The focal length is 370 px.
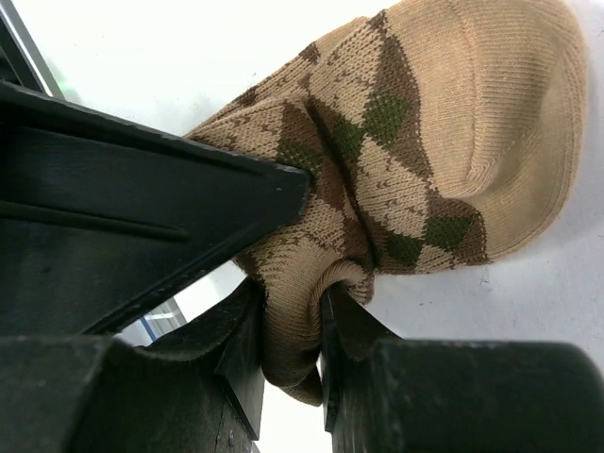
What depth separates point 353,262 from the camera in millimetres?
120

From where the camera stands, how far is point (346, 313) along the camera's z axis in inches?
3.61

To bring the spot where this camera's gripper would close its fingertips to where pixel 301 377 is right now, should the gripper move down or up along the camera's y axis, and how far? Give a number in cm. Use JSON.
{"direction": "down", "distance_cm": 3.0}

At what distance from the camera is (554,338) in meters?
0.113

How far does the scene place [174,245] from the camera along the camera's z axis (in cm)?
9.2

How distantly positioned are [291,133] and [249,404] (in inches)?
2.85

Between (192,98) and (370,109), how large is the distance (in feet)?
0.335

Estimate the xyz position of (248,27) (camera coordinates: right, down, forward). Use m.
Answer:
(-0.022, -0.072, 0.134)

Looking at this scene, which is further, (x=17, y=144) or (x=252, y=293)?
(x=252, y=293)

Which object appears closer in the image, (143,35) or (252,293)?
(252,293)

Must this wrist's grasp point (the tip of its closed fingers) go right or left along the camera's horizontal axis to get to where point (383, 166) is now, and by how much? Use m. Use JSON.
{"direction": "right", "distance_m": 0.027}

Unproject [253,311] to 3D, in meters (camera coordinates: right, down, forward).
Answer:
(-0.015, 0.023, 0.096)

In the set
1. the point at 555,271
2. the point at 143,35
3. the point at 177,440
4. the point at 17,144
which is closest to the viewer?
the point at 177,440

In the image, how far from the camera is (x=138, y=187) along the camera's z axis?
89mm

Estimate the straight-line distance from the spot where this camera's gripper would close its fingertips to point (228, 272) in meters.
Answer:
0.083

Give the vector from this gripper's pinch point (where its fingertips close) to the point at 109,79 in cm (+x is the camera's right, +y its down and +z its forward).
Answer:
(-10.9, -10.1, 6.0)

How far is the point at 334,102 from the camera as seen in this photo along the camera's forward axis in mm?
108

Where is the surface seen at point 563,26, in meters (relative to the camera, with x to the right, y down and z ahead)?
(0.055, -0.043, 0.080)

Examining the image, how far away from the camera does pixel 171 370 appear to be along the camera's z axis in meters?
0.046

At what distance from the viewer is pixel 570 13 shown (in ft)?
0.258

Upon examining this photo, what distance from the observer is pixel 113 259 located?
88mm

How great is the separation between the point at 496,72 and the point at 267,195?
0.207 feet

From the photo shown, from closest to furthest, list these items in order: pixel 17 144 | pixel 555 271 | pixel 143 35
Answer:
pixel 17 144 < pixel 555 271 < pixel 143 35

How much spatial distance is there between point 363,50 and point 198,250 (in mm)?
69

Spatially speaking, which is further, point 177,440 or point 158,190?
point 158,190
